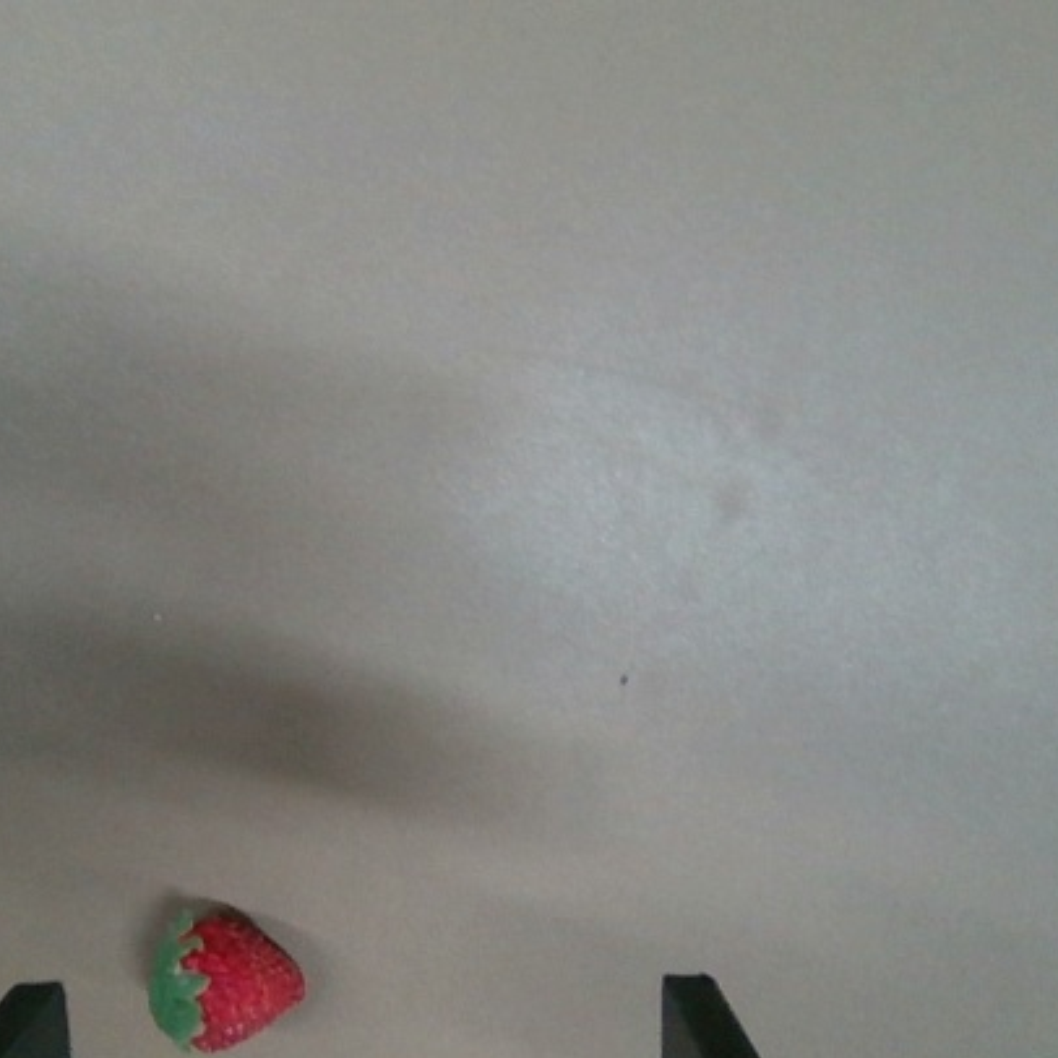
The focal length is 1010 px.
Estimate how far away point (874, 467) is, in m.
0.239
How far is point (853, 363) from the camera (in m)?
0.235
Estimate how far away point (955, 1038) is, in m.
0.269
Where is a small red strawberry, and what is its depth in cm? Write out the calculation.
Location: (222, 983)
Edges: (167, 1031), (264, 933)
Span in pixels = sqrt((264 - 167)^2 + (1031 - 933)^2) = 138 px
Physical span ≈ 3.1 cm
Distance from the camera = focal length * physical span / span in pixels = 1010 * 3.1 / 138 = 22.7 cm
